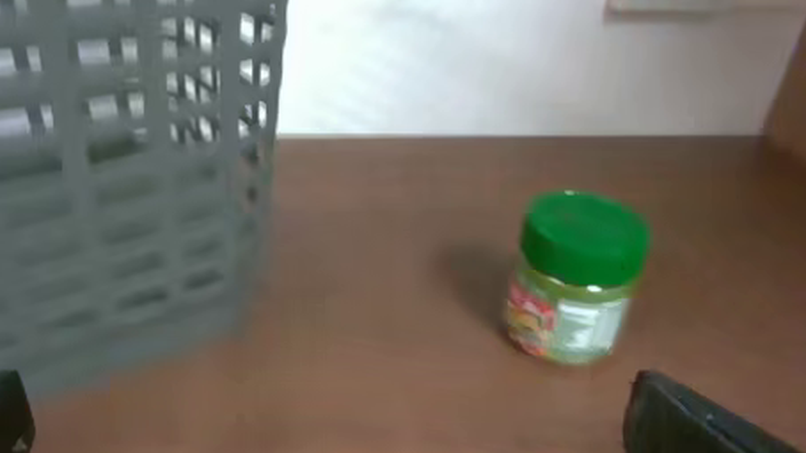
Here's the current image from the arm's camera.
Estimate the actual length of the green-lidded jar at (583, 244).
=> Roughly 9.9 cm
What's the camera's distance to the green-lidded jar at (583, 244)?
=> Roughly 30.5 cm
